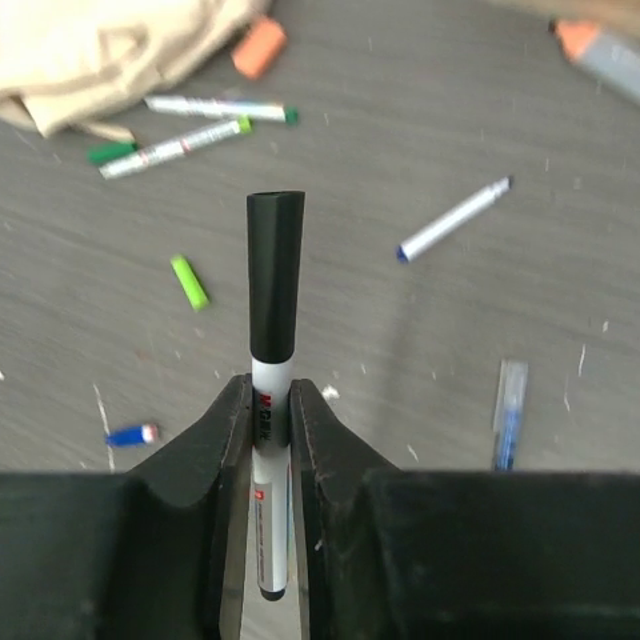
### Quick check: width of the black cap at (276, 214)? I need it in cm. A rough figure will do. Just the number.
1

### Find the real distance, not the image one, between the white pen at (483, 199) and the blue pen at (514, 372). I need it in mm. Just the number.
112

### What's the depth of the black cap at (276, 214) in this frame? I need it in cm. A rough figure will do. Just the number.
11

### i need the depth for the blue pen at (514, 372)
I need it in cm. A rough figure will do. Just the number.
32

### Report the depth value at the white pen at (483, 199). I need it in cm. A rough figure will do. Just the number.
33

